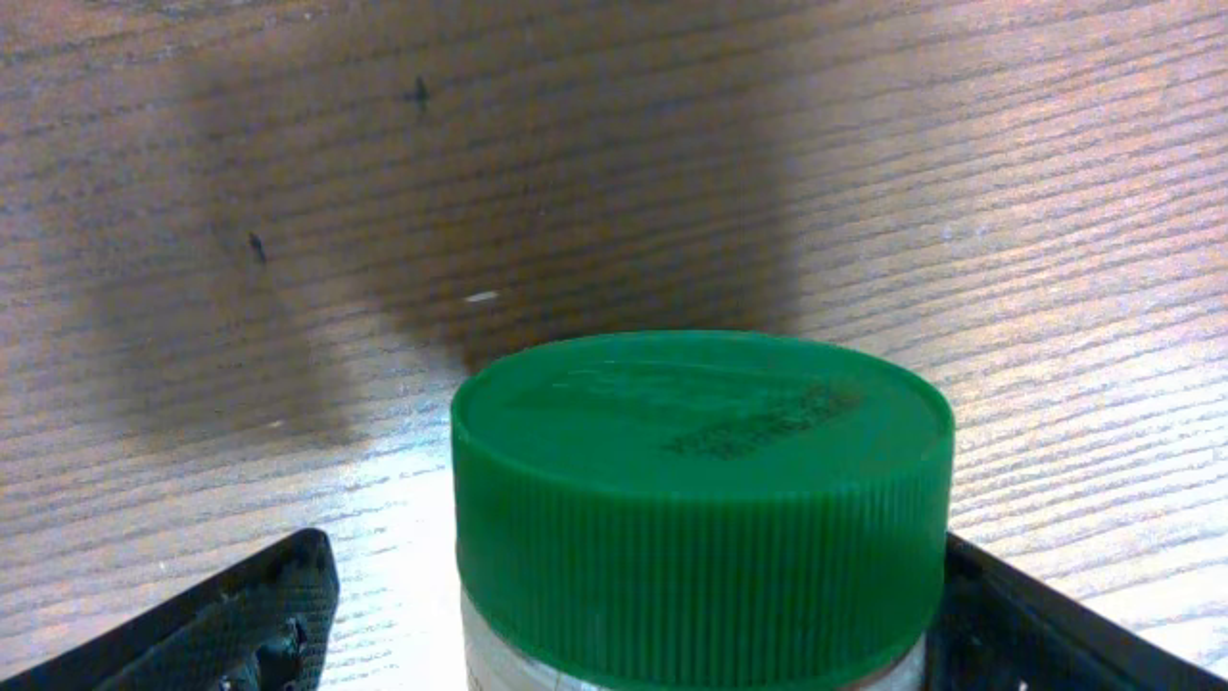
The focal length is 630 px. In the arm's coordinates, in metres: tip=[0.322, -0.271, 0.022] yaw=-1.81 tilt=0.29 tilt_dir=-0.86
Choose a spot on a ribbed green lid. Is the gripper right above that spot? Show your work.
Ribbed green lid: at (705, 469)
Going straight down, the gripper lands at: (588, 486)
Error right in the image ≈ 0.005 m
Error up in the image ≈ 0.027 m
Image right, in the arm's axes = (cos(yaw), sin(yaw)) = (cos(-1.81), sin(-1.81)) = (-0.237, -0.972)
Image up, in the arm's axes = (-sin(yaw), cos(yaw)) = (0.972, -0.237)
Move = error right * image right + error up * image up = 0.005 * (-0.237, -0.972) + 0.027 * (0.972, -0.237) = (0.025, -0.011) m
Goal = tip + move = (0.322, -0.271) + (0.025, -0.011) = (0.347, -0.282) m
Distance to move = sqrt(0.025^2 + (-0.011)^2) = 0.027 m
Lined up (within 0.02 m)? 0.027 >= 0.02, so no
